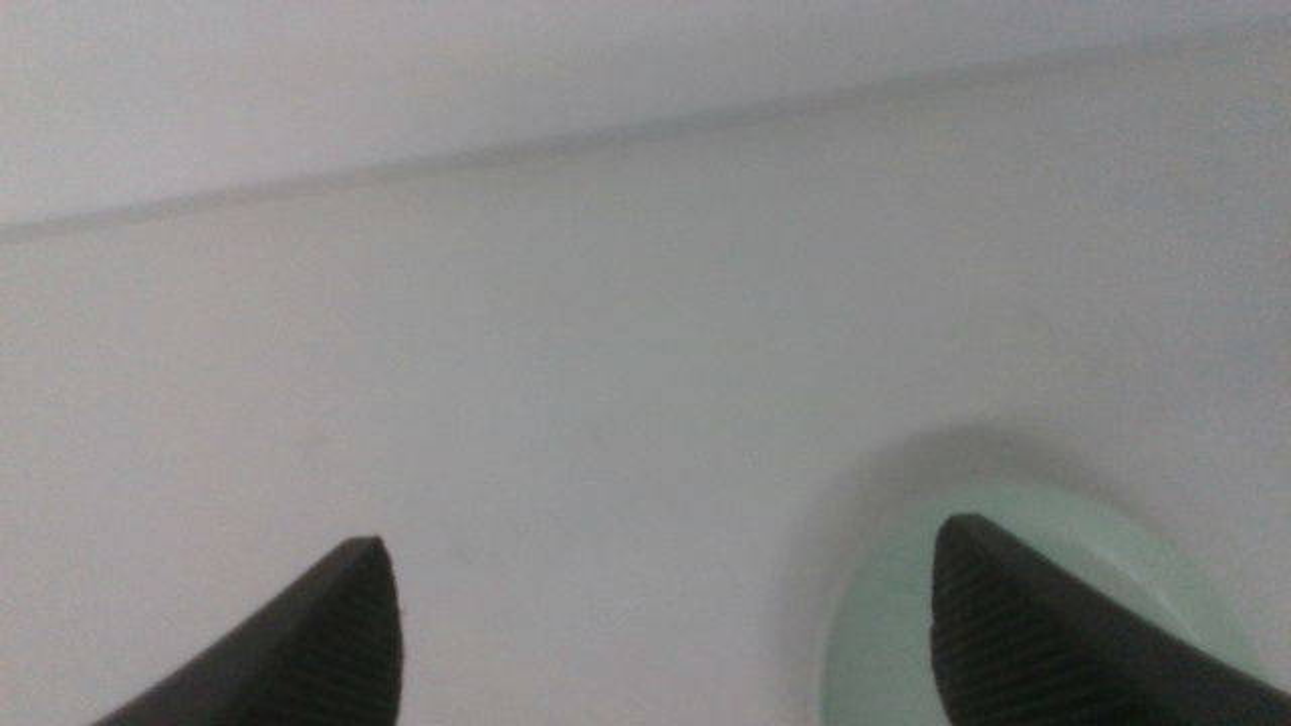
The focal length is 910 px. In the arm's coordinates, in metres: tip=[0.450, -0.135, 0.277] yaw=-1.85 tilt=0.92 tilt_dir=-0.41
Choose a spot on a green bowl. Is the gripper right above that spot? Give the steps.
Green bowl: at (882, 626)
Going straight down, the gripper lands: below the picture
Offset right in the picture ≈ 0.121 m
Offset up in the picture ≈ 0.054 m
Picture right, in the arm's axes = (cos(yaw), sin(yaw)) = (cos(-1.85), sin(-1.85)) = (-0.276, -0.961)
Picture up, in the arm's axes = (-sin(yaw), cos(yaw)) = (0.961, -0.276)
Move = offset right × picture right + offset up × picture up = 0.121 × (-0.276, -0.961) + 0.054 × (0.961, -0.276) = (0.018, -0.131) m
Target = tip + move = (0.450, -0.135) + (0.018, -0.131) = (0.468, -0.266) m
Distance to move = √(0.018² + (-0.131)²) = 0.132 m
Lined up (within 0.02 m)? 0.132 ≥ 0.02, so no
